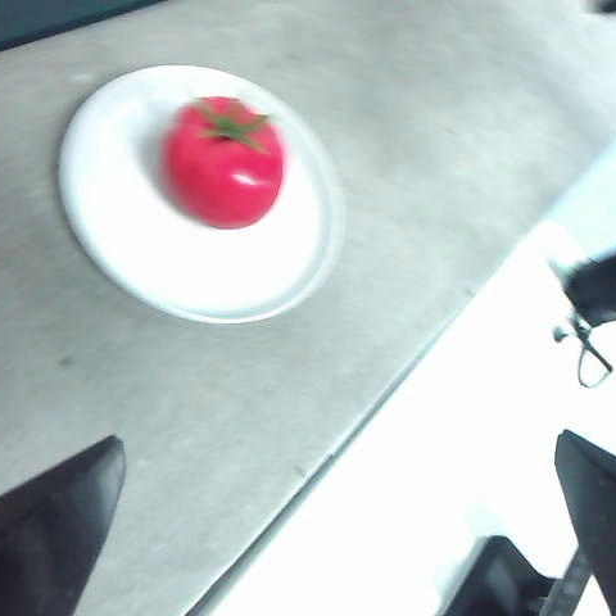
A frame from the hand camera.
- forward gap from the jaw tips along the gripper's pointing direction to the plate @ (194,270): 268 mm.
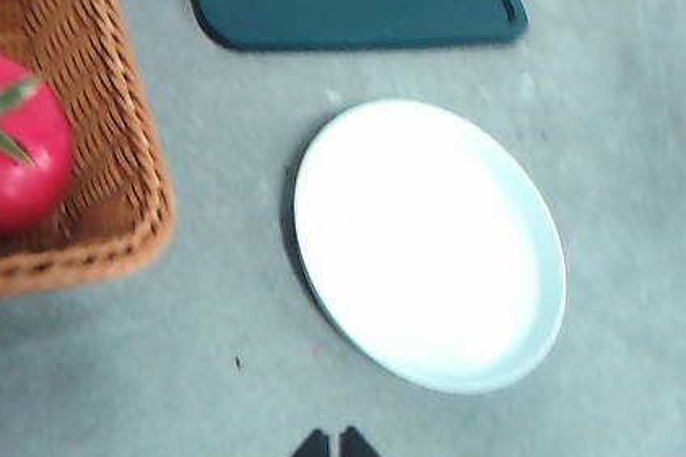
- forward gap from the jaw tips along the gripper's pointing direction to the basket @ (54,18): 278 mm.
